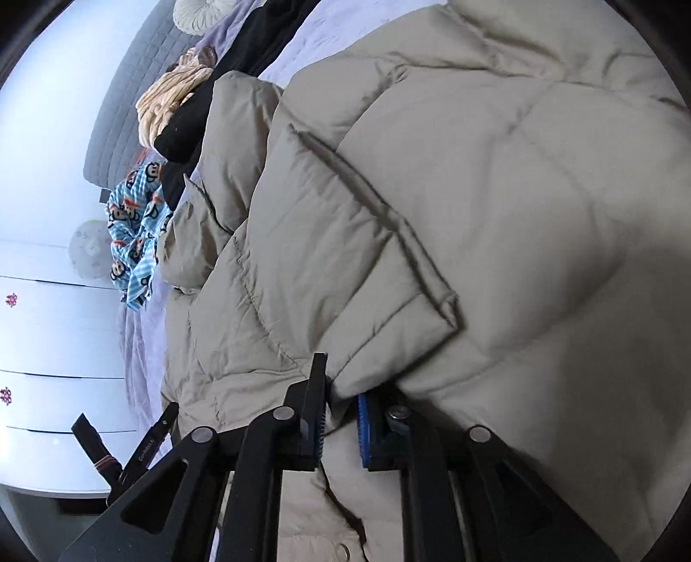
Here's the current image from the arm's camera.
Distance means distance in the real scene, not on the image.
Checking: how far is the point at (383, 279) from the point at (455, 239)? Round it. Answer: 3 cm
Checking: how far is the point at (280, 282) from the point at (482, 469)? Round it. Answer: 11 cm
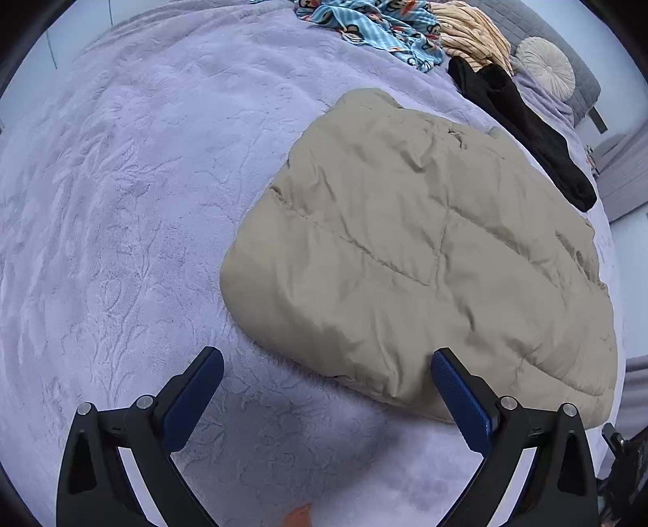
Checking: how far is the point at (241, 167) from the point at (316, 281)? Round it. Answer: 12 cm
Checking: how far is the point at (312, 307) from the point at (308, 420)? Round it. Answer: 8 cm
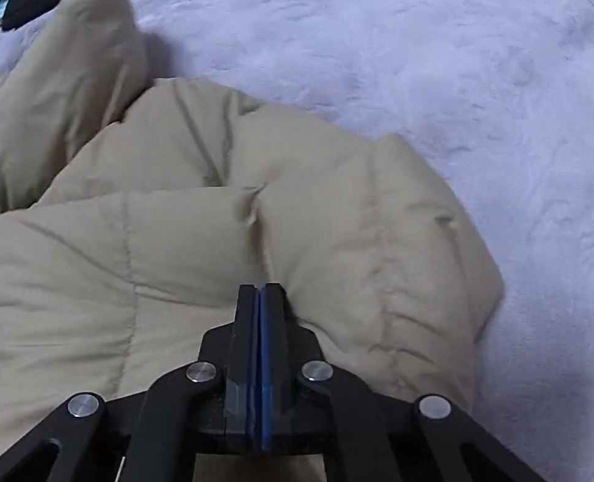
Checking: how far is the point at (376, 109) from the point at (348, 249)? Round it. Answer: 8 cm
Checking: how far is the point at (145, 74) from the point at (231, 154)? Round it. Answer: 8 cm
